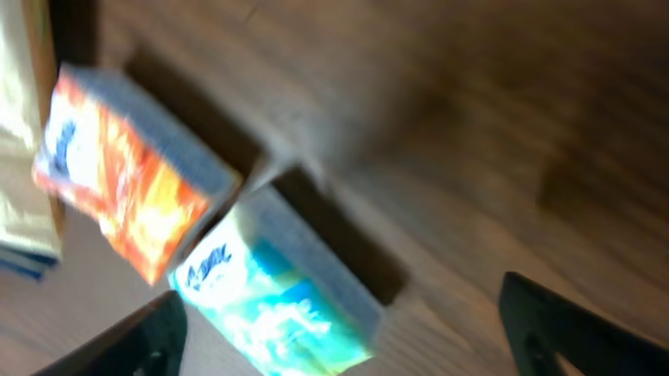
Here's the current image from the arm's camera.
Question: Tell me if the snack bag seen at column 123, row 162 is further right than the fingers. Write 1 for yes and 0 for no.
Answer: 0

Question: What's the vertical misalignment between the gripper heading and the snack bag seen at column 123, row 162, seen in the wrist cam? No need to be exact. Reply in plain English.
Answer: The gripper's vertical error to the snack bag seen at column 123, row 162, expressed in its own frame, is 1 inch up.

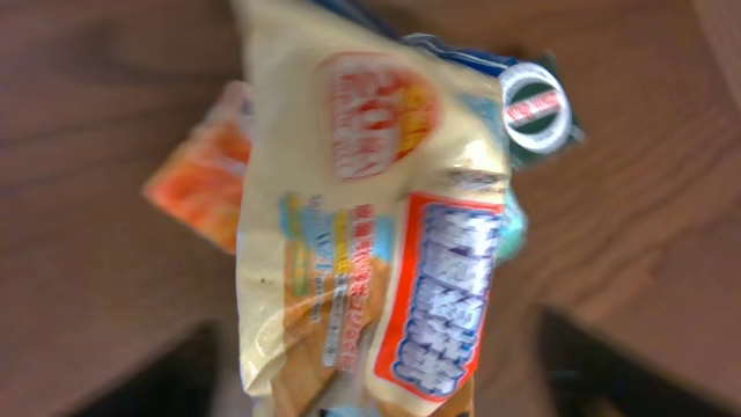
Question: What's the vertical misalignment between the gripper heading and the snack bag seen at column 376, row 185, seen in the wrist cam? No need to be exact. Reply in plain English.
Answer: The gripper's vertical error to the snack bag seen at column 376, row 185, expressed in its own frame, is 1 inch up.

